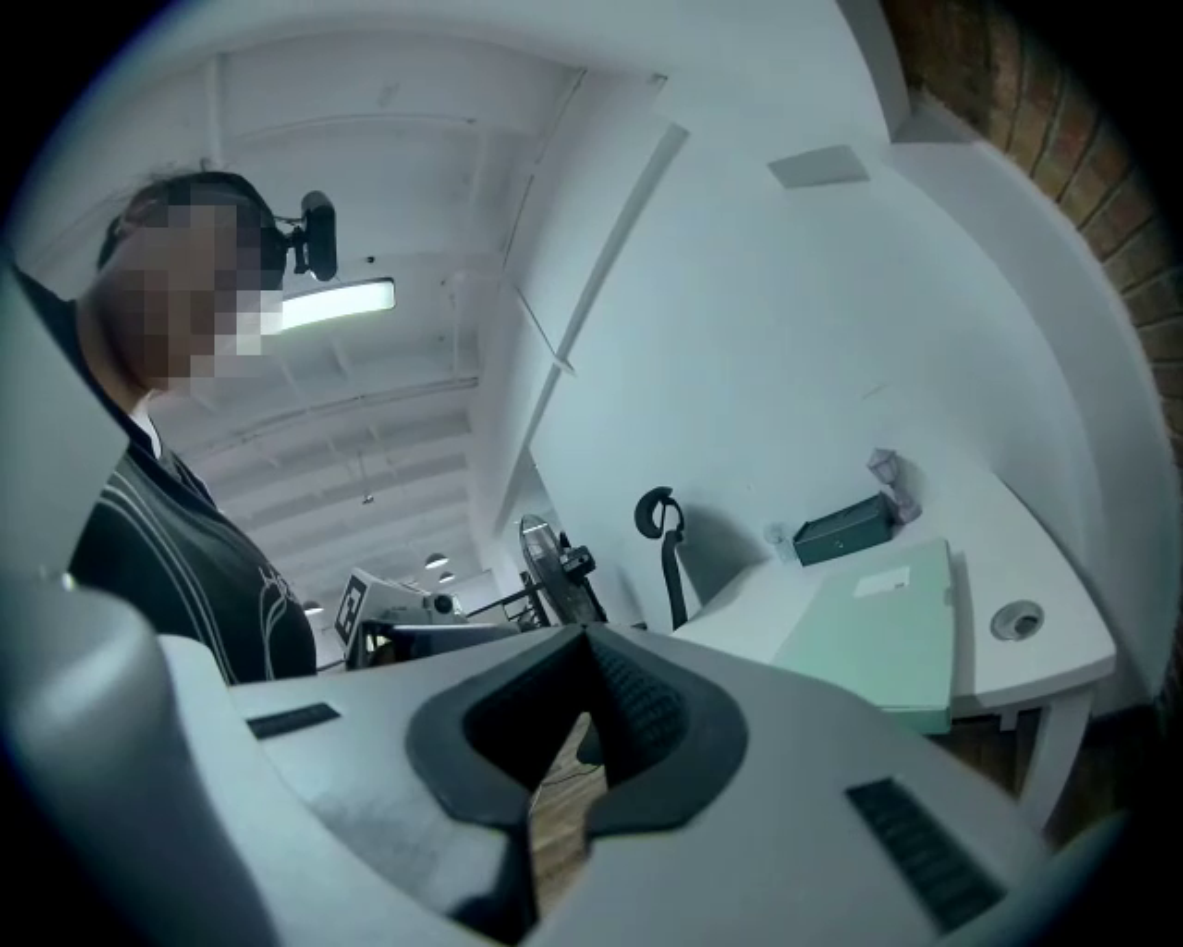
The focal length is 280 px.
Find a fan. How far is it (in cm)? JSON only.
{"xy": [561, 566], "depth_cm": 144.5}
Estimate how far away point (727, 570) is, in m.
1.00
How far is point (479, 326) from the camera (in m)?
2.40
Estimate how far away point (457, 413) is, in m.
3.57
